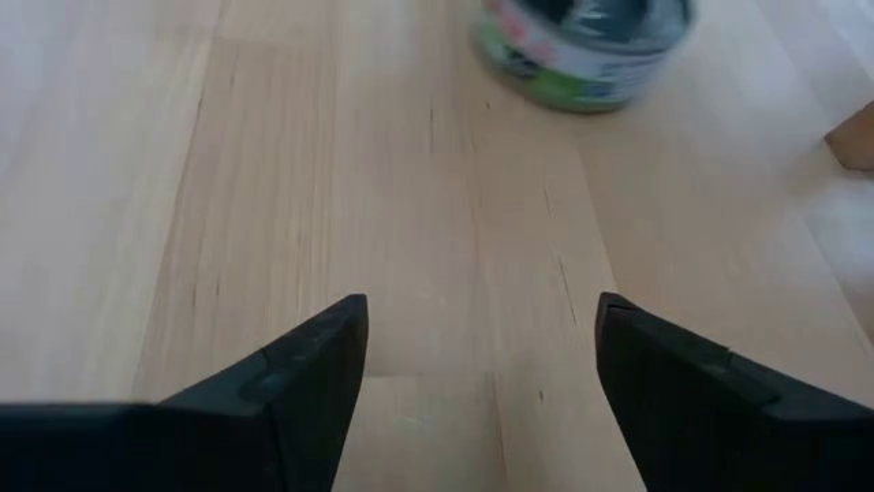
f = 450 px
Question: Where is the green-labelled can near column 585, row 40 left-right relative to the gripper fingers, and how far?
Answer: Right: 45 mm

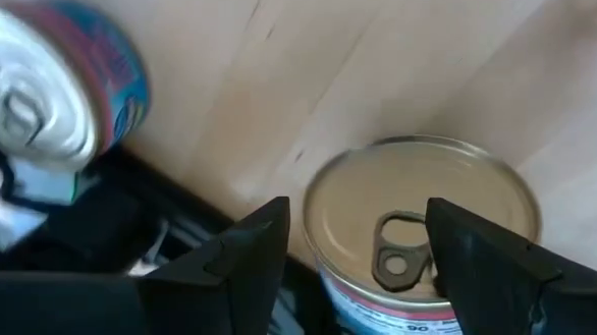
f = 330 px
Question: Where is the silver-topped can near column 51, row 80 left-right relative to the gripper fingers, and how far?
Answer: Left: 128 mm

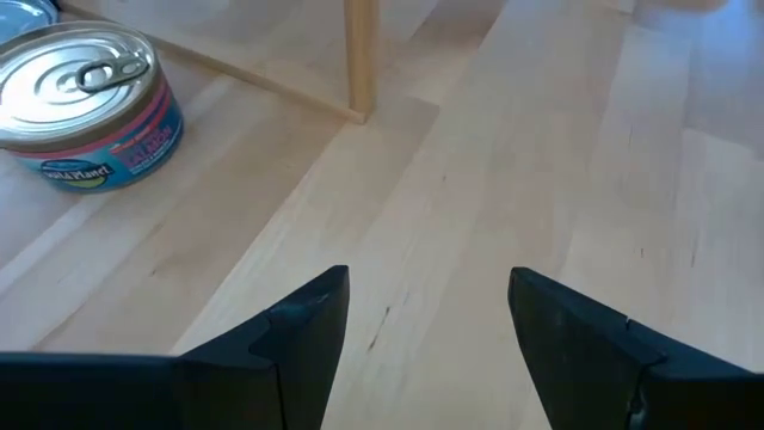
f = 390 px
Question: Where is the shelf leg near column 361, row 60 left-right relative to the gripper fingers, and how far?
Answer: Left: 23 mm

